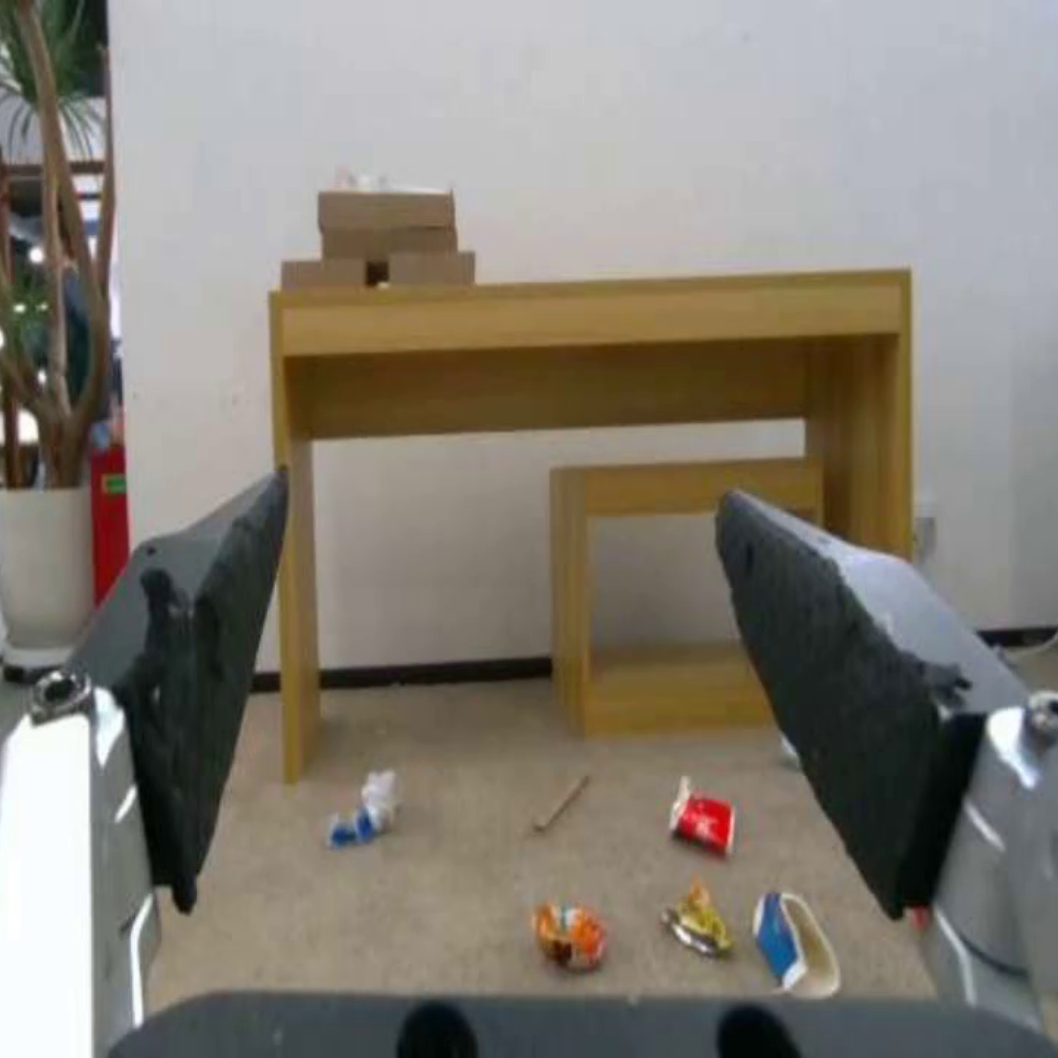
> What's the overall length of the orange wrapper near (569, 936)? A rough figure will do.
9 centimeters
